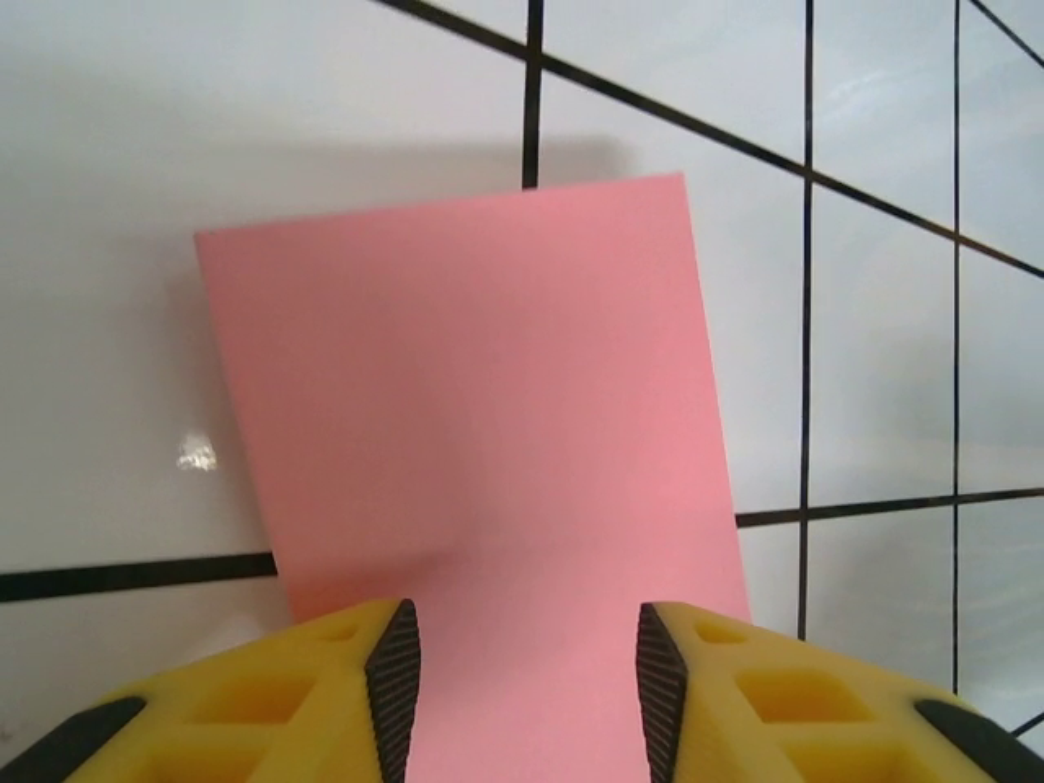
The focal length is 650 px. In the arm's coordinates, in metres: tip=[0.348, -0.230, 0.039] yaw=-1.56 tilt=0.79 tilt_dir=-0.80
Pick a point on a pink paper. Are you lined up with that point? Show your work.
Pink paper: pixel (473, 382)
Where the gripper would land if it went straight down: (454, 598)
Error right in the image ~ 0.001 m
Error up in the image ~ 0.037 m
Image right, in the arm's axes = (cos(yaw), sin(yaw)) = (cos(-1.56), sin(-1.56)) = (0.011, -1.000)
Image up, in the arm's axes = (-sin(yaw), cos(yaw)) = (1.000, 0.011)
Move = error right * image right + error up * image up = 0.001 * (0.011, -1.000) + 0.037 * (1.000, 0.011) = (0.037, -0.001) m
Goal = tip + move = (0.348, -0.230) + (0.037, -0.001) = (0.385, -0.231) m
Distance to move = sqrt(0.037**2 + (-0.001)**2) = 0.037 m
Lined up (within 0.02 m)? 0.037 >= 0.02, so no
